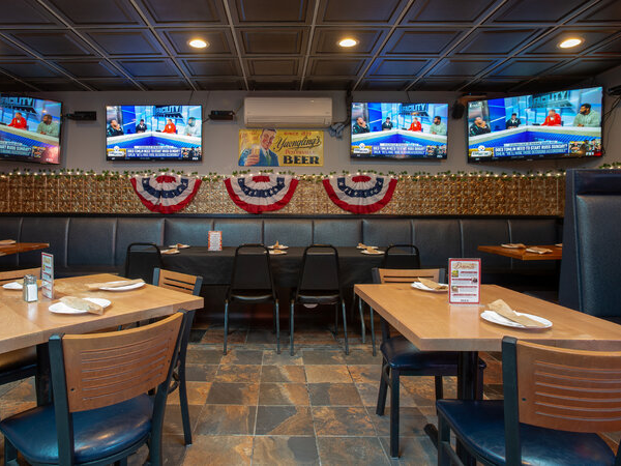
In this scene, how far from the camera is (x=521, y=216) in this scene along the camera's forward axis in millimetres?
5586

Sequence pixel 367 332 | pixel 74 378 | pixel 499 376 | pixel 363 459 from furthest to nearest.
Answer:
pixel 367 332 → pixel 499 376 → pixel 363 459 → pixel 74 378

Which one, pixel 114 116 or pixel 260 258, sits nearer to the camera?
pixel 260 258

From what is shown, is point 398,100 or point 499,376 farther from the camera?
point 398,100

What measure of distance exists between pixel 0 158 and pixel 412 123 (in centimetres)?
595

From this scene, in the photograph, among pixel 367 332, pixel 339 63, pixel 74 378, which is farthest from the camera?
pixel 339 63

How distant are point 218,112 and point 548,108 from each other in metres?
4.63

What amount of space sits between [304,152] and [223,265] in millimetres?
2967

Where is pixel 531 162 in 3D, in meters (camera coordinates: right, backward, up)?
(3.37, -6.00, 1.10)

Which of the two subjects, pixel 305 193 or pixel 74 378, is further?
pixel 305 193

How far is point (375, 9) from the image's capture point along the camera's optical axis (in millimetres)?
3478

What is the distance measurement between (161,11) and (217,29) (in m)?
0.58

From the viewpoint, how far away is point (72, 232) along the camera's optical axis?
4.71m

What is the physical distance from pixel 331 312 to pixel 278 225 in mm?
1547

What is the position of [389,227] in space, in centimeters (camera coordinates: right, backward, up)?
(109, -529, 8)

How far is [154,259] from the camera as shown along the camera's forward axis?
3156 mm

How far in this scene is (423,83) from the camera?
547cm

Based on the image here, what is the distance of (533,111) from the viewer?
5408 mm

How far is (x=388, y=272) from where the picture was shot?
2394 mm

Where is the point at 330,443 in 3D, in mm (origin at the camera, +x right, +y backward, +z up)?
(97, -1944, -1118)

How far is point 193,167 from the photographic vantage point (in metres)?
5.56

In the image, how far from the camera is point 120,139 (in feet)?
17.3

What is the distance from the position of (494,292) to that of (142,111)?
17.3ft
